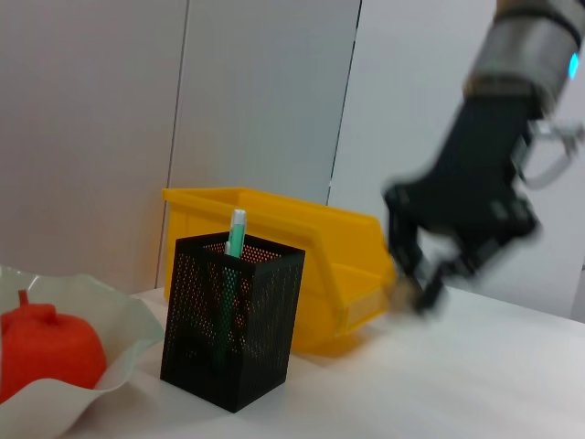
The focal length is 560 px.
In a left-to-right scan of the image, is the fruit plate at pixel (41, 412) met after or before the midpoint?
Answer:
before
If this photo were rotated 180 degrees, would the fruit plate at pixel (41, 412) end up right of centre?
Answer:
yes
